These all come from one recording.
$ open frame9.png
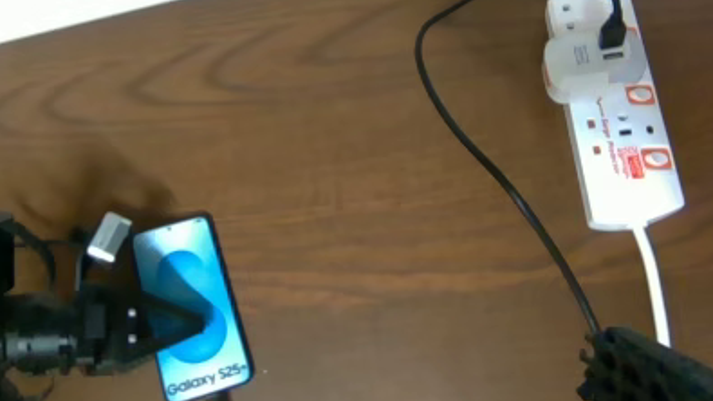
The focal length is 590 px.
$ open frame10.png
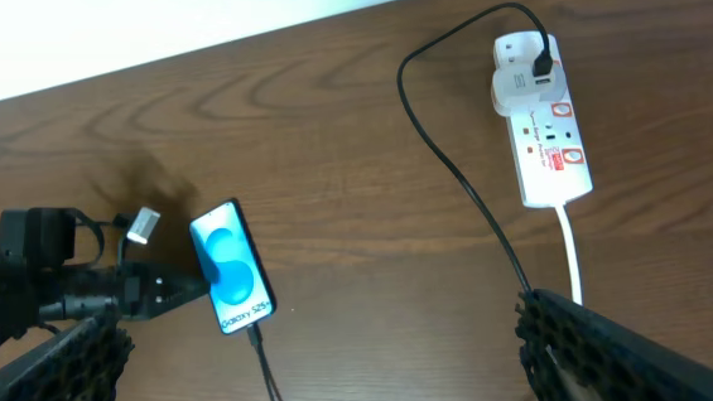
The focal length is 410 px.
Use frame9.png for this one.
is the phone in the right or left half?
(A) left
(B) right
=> A
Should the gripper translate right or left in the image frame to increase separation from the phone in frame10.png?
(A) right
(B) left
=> A
